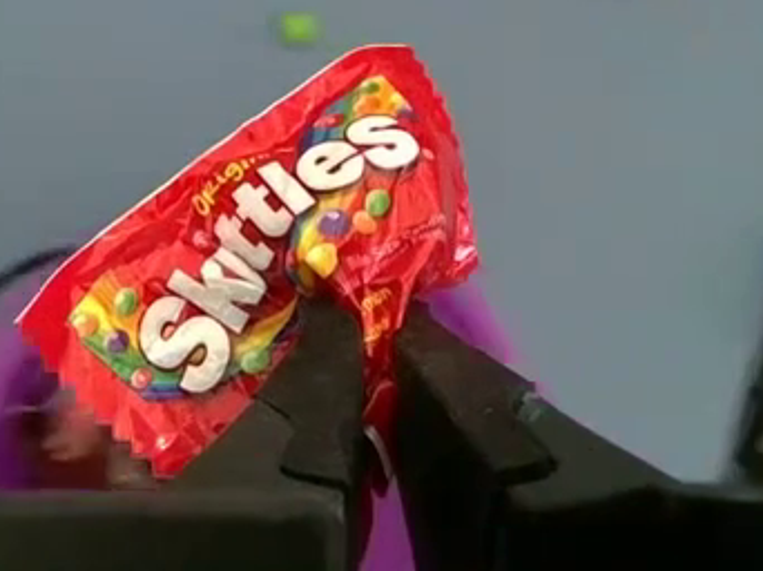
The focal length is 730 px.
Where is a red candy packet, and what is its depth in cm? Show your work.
Location: (317, 208)
Edges: (112, 428), (461, 161)
Apparent size = √((461 − 112)² + (428 − 161)²) = 439 px
Real size ≈ 6.7 cm
Distance = focal length × real size ÷ apparent size = 730 × 6.7 ÷ 439 = 11.1 cm
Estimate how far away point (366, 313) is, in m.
0.100
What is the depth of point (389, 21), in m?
0.349
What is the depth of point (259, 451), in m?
0.063
